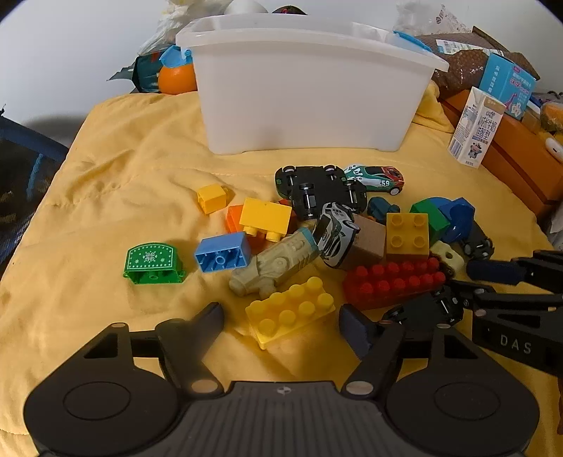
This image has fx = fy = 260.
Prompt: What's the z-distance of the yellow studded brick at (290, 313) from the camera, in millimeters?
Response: about 135 millimeters

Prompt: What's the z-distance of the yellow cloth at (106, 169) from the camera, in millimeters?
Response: about 225 millimeters

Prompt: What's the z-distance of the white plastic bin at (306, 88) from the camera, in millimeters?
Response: about 208 millimeters

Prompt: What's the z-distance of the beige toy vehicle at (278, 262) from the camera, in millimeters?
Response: about 158 millimeters

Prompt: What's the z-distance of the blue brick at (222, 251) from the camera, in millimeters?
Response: about 156 millimeters

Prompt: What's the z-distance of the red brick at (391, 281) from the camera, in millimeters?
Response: about 152 millimeters

